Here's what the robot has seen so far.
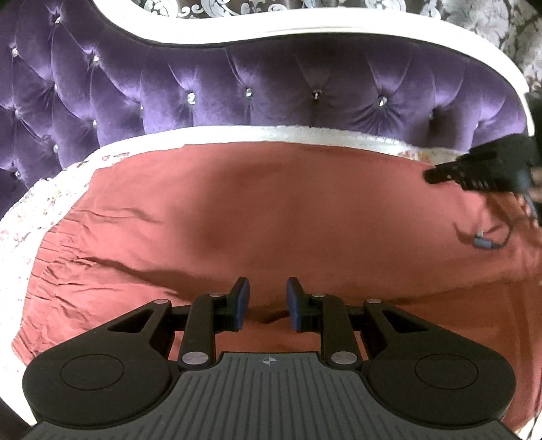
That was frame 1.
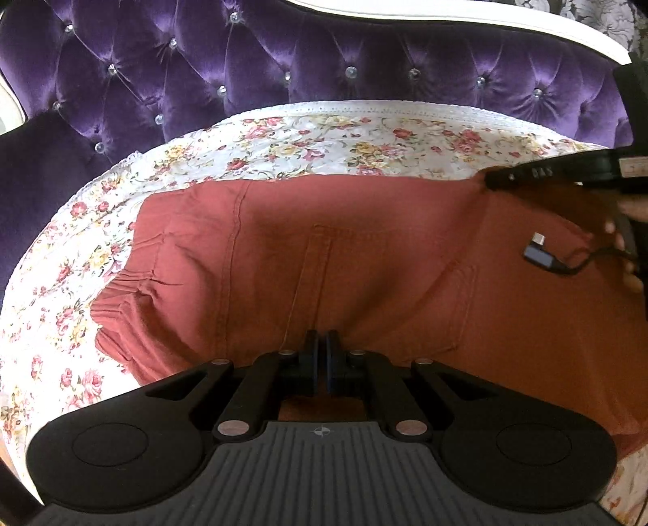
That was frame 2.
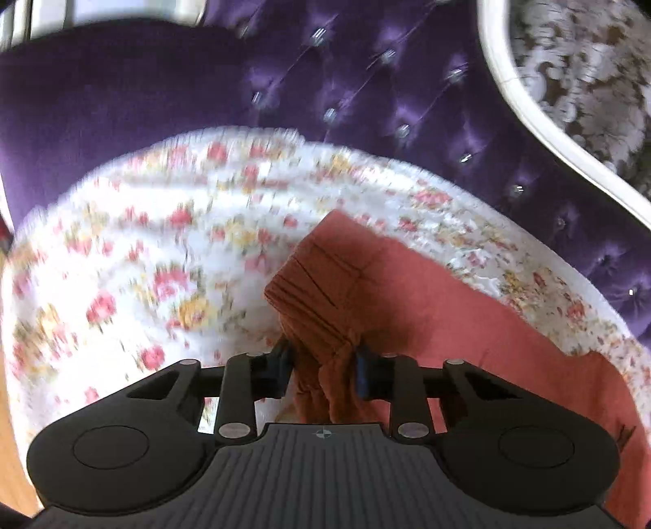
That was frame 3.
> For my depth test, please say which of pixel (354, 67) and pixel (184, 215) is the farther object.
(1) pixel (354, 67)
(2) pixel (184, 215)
1
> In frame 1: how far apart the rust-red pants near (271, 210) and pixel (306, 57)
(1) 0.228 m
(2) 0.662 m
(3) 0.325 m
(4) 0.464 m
1
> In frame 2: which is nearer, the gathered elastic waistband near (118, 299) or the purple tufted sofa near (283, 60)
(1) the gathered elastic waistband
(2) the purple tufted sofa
1
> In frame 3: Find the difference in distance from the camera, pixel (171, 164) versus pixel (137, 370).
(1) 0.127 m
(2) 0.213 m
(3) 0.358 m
1
